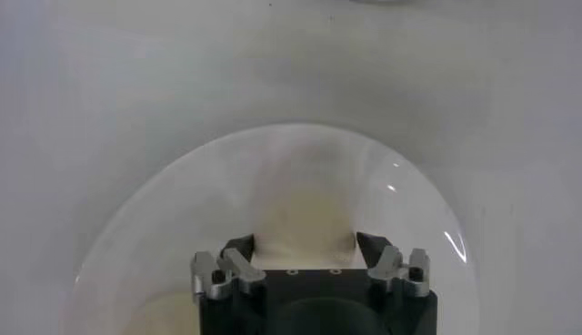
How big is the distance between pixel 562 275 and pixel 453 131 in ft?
0.648

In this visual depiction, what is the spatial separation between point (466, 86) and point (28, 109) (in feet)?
1.140

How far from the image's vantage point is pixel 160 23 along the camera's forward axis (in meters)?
0.215

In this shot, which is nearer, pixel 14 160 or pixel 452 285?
pixel 14 160

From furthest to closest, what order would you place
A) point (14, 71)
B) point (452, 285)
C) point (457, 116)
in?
point (457, 116)
point (452, 285)
point (14, 71)

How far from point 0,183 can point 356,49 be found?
0.273 metres

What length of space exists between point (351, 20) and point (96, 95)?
0.668 feet

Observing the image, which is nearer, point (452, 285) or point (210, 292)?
point (210, 292)

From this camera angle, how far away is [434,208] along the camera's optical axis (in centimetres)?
23.6

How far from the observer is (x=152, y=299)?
20.7 cm

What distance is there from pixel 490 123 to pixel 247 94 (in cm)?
22.9

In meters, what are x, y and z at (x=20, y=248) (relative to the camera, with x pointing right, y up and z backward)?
(-0.180, -0.050, -0.196)

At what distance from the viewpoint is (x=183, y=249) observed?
211 millimetres

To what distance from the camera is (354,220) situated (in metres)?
0.243

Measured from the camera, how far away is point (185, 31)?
0.719 feet

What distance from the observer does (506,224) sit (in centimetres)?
28.9

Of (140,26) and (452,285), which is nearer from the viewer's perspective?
(140,26)

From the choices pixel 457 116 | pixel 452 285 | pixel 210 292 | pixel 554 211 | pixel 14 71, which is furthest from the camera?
pixel 554 211

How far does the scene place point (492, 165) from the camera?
284mm

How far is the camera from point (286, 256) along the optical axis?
23.5 cm

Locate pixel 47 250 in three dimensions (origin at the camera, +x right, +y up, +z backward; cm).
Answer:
(-16.5, -5.2, -20.0)

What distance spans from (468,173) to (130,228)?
0.284 meters

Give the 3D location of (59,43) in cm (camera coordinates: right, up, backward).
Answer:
(-15.8, 8.8, -20.0)
